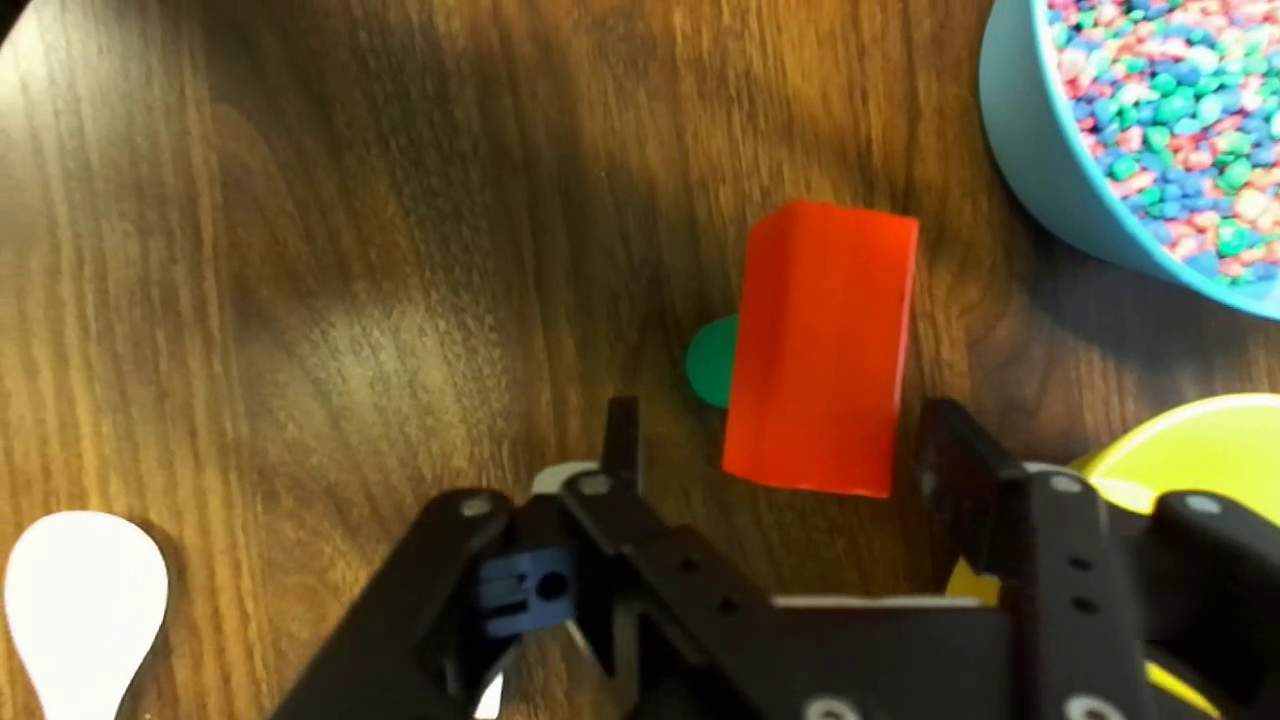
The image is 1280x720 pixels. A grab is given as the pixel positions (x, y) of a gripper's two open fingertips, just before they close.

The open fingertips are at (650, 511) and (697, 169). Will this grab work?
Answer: No

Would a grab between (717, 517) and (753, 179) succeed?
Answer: Yes

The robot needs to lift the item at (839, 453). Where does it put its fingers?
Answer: [[809, 538], [819, 181]]

